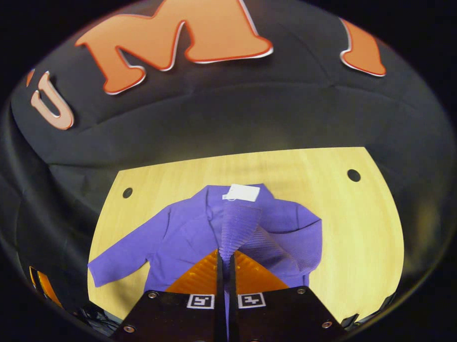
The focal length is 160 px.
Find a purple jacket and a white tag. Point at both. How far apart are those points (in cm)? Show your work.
Purple jacket: at (189, 235), depth ≈ 40.9 cm
White tag: at (241, 192), depth ≈ 46.5 cm
Gap across the image ≈ 19.6 cm
Depth gap = 46.5 - 40.9 = 5.6 cm
Total distance = √(gap across the image² + depth gap²) = √(19.6² + 5.6²) = 20.4 cm
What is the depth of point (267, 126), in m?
0.406
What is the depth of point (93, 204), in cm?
71.8
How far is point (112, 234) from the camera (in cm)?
47.2
